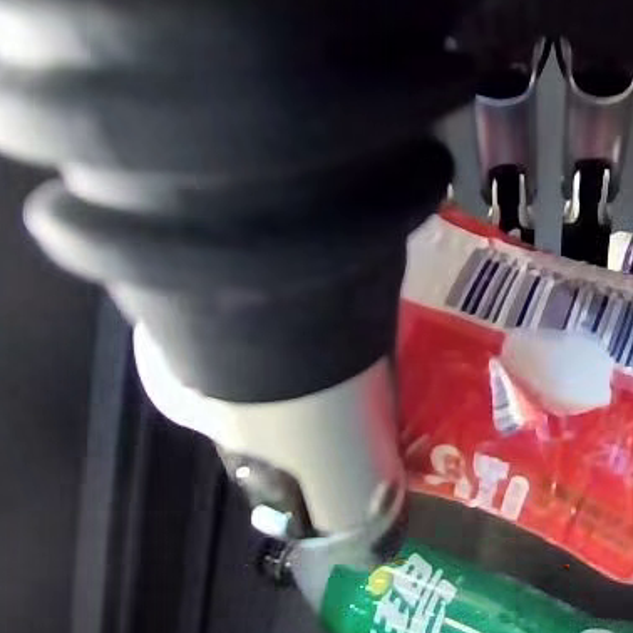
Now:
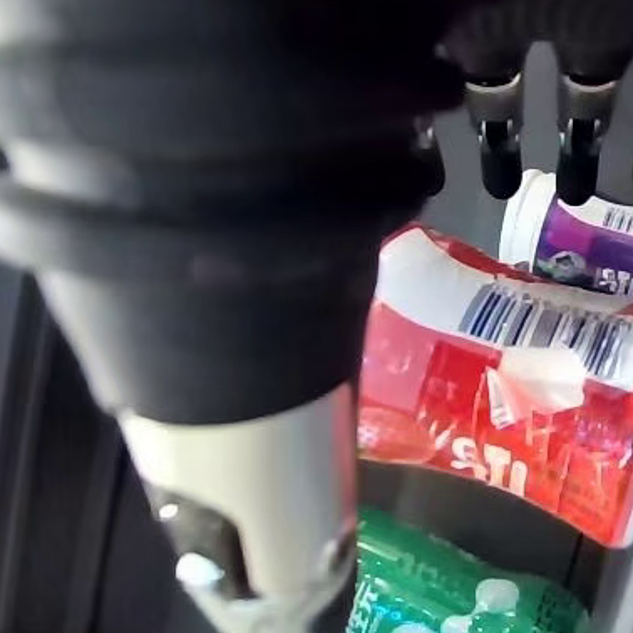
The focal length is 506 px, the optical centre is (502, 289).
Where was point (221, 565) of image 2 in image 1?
on the gripper
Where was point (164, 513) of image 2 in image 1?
on the gripper
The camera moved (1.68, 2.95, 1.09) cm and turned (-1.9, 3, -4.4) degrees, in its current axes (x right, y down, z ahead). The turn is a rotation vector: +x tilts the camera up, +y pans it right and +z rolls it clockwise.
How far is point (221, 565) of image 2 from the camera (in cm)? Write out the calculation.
In image 1: it moves with the camera, so can't triangulate
Estimated depth ~ 7.3 cm
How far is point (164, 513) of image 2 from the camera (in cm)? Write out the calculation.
In image 1: it moves with the camera, so can't triangulate
Estimated depth ~ 7.0 cm
